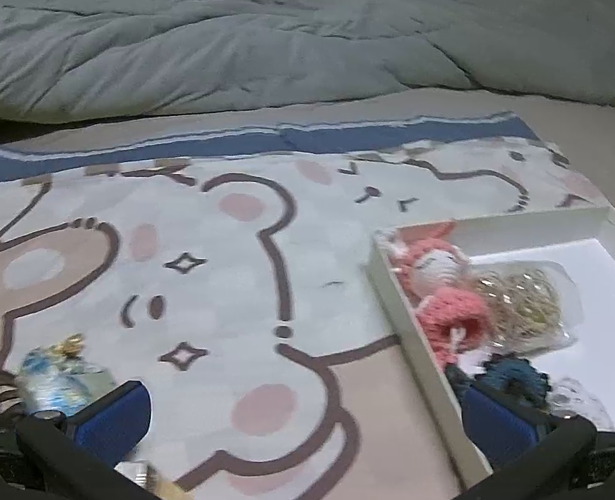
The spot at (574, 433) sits 3 inches from the camera.
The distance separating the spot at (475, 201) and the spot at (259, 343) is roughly 13 inches.
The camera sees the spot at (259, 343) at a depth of 14 inches.
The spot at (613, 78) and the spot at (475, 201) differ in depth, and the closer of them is the spot at (475, 201).
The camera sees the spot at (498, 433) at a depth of 4 inches.
